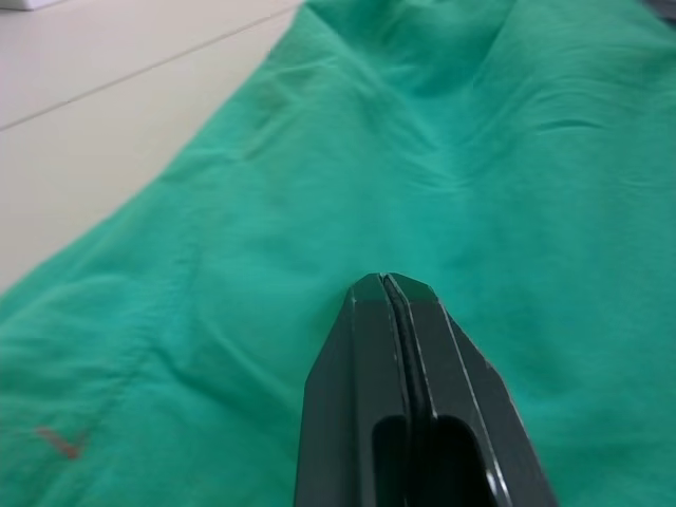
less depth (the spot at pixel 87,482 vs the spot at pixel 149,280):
The spot at pixel 87,482
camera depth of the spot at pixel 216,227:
107 millimeters
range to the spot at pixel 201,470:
78 millimeters
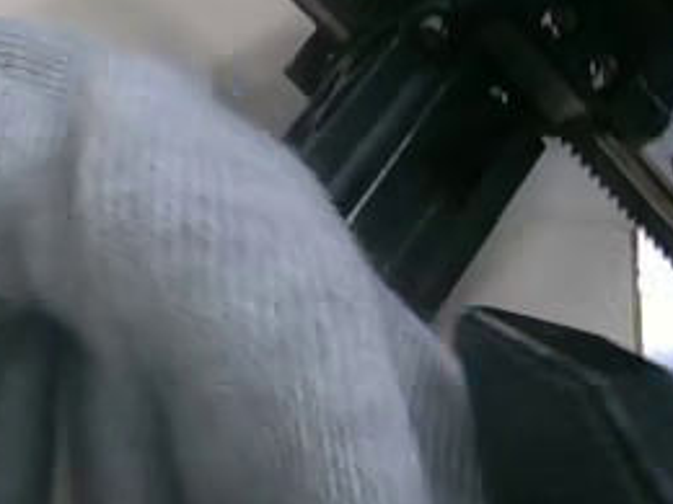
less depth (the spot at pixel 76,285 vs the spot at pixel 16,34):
The spot at pixel 76,285
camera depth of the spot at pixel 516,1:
149 millimeters
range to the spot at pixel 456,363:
95 millimeters
